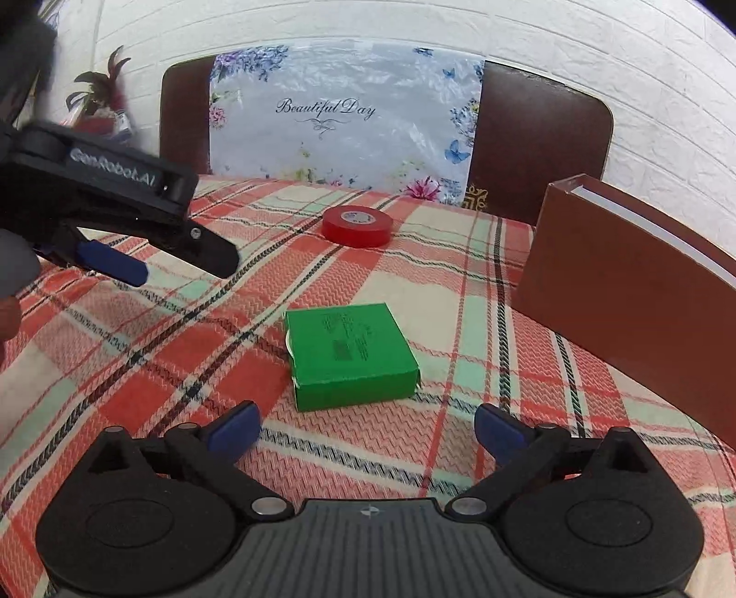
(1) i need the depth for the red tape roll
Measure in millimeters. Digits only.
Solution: 318
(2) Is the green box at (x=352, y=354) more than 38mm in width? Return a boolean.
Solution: True
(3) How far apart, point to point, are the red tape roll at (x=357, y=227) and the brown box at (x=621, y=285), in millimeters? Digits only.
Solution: 236
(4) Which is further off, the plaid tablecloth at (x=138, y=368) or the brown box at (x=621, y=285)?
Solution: brown box
